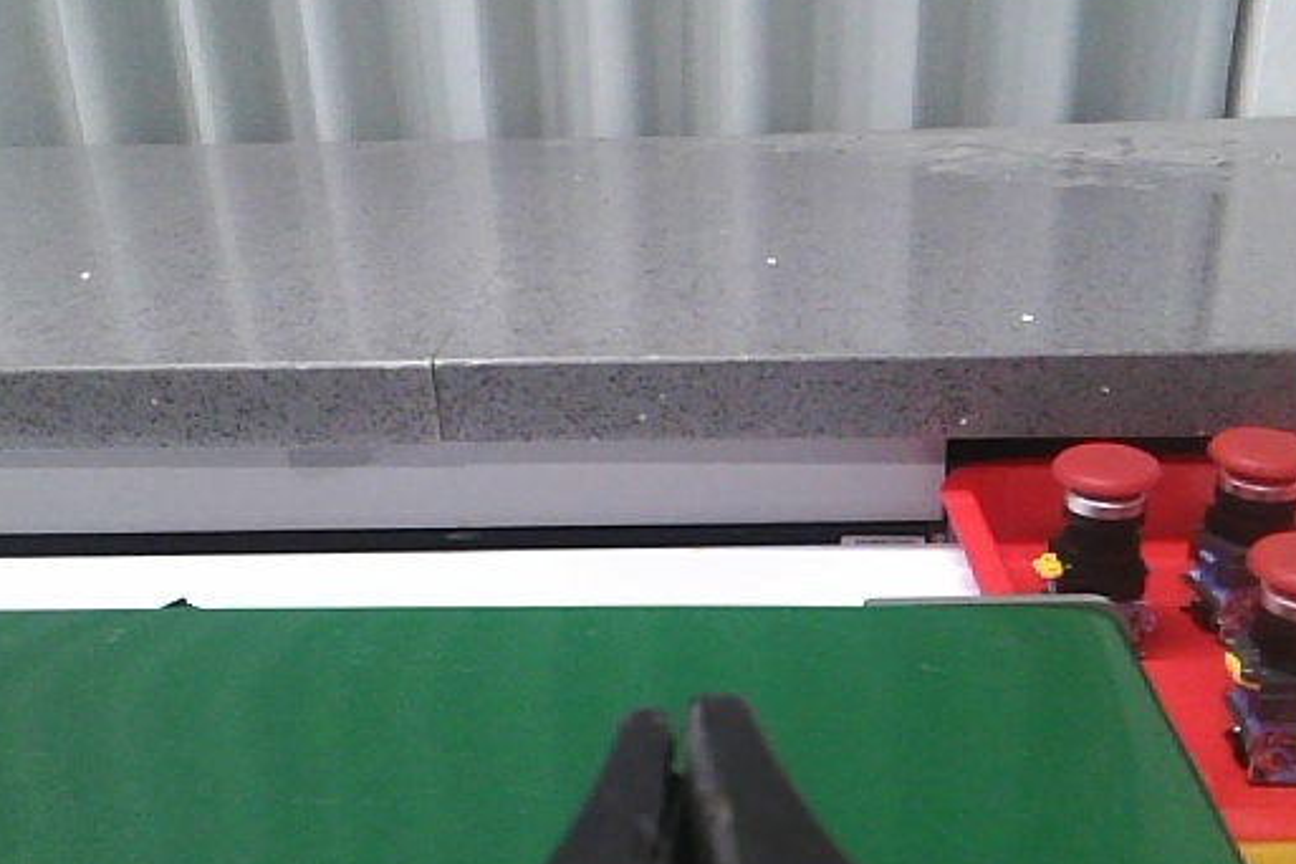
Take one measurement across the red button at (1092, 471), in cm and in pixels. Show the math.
True size ≈ 3.7 cm
Edge pixels: (1052, 471), (1160, 471)
Size in the image = 1160 − 1052 = 108 px
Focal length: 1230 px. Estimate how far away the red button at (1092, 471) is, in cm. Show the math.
Distance = focal length × true size ÷ size in the image = 1230 × 3.7 ÷ 108 = 42.1 cm
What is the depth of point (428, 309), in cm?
60.8
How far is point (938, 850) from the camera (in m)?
0.283
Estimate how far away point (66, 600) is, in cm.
54.8
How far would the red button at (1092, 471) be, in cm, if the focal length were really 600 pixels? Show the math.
Distance = focal length × true size ÷ size in the image = 600 × 3.7 ÷ 108 = 20.6 cm
